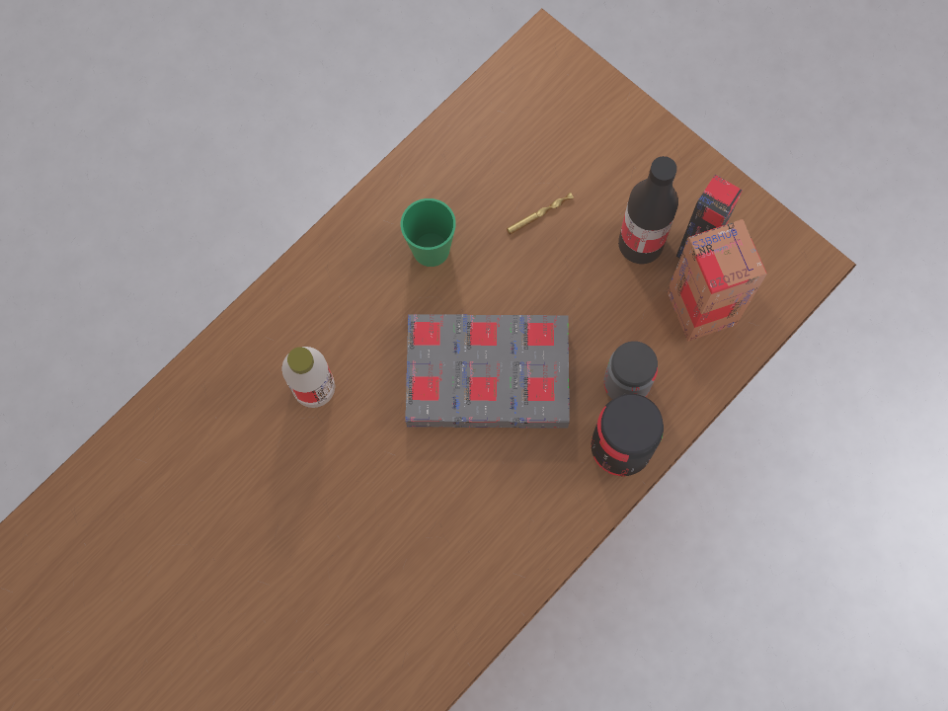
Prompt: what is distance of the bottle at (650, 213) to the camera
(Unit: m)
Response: 1.54 meters.

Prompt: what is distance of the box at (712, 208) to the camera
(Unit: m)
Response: 1.51 meters.

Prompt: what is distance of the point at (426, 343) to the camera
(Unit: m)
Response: 1.62 meters.

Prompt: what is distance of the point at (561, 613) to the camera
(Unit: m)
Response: 2.16 meters.

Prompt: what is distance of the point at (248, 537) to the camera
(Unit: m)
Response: 1.58 meters.

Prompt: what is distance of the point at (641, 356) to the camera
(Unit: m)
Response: 1.55 meters.

